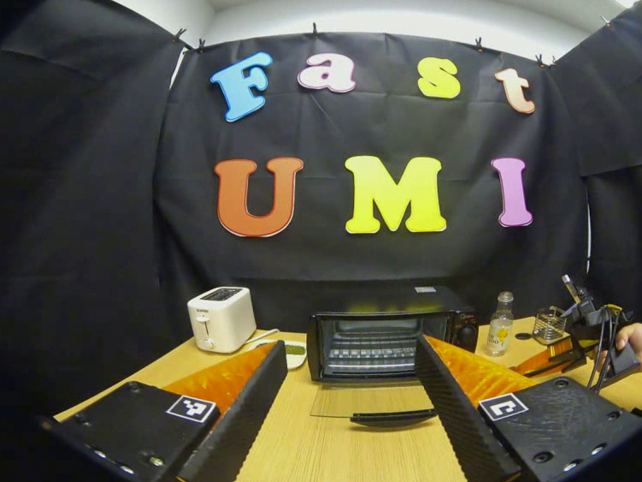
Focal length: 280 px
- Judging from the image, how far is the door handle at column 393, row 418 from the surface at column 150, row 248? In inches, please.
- Close to 35 inches.
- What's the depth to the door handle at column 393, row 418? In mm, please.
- The depth is 332 millimeters.
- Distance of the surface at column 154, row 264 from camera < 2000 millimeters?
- Yes.
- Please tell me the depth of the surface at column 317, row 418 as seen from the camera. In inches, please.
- Around 15 inches.
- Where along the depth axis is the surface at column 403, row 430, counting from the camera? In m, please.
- Maybe 0.34 meters.
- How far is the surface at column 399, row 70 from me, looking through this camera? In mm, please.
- 820 millimeters, roughly.
